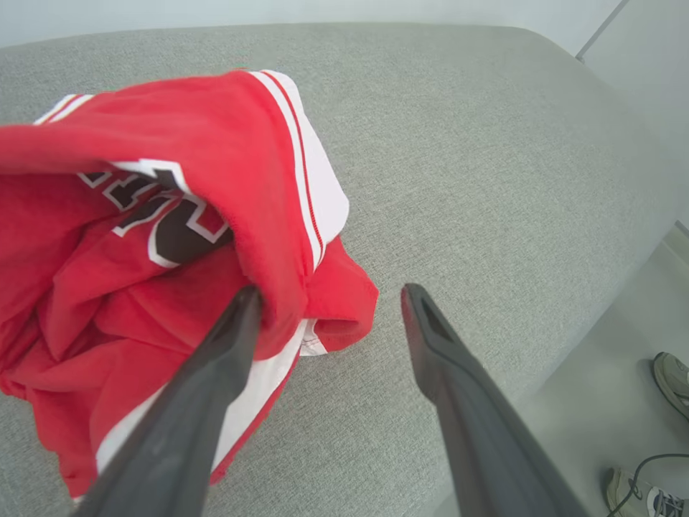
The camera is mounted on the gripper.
- What's farther from the viewpoint: the seat near column 496, row 180 or the spot at pixel column 565, row 134?
- The spot at pixel column 565, row 134
- Which of the spot at pixel column 133, row 24 and the spot at pixel column 624, row 246 is at the greater distance from the camera?
- The spot at pixel column 624, row 246
- how far is the spot at pixel column 640, row 456 from the seat near column 496, row 180 in real life
In centimeters, please. A rough figure will do.
- 68cm
- Depth to the spot at pixel column 640, row 456, please. In centimeters, please. A rough figure will do.
- 62cm
